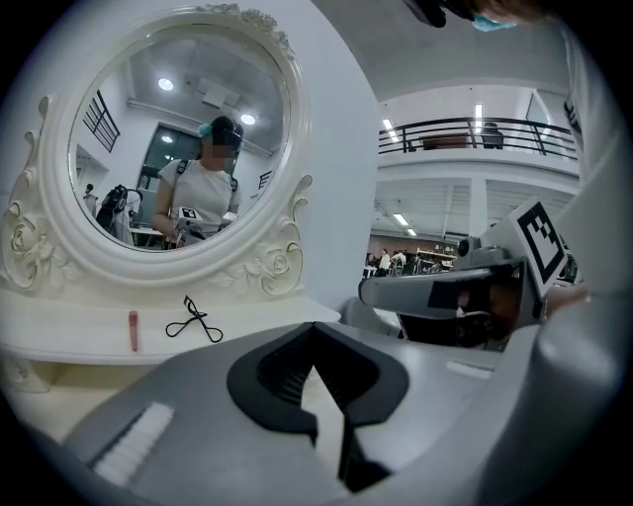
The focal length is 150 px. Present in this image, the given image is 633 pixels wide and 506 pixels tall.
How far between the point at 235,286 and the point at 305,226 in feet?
0.788

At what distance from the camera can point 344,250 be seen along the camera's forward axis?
596 mm

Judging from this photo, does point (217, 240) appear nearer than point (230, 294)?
Yes

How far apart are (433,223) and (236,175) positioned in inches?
193.86

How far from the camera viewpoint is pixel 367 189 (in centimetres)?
67.9

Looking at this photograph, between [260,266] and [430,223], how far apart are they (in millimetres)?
4896

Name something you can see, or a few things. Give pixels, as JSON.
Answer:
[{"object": "round mirror", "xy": [179, 148]}]

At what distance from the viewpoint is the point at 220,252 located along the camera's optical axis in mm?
236

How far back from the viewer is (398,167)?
226.1 cm

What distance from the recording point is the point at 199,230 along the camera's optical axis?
238 millimetres

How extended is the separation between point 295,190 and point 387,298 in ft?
1.017

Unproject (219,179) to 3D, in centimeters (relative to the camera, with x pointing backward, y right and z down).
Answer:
(-25.4, -18.9, -14.3)

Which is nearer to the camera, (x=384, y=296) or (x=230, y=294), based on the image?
(x=384, y=296)

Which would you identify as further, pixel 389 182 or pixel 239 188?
pixel 389 182

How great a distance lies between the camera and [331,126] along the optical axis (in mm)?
428

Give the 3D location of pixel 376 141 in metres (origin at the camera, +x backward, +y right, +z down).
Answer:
(-0.720, 0.366, -0.635)

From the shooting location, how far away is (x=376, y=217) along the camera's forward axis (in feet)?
12.396

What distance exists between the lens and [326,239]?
503 mm
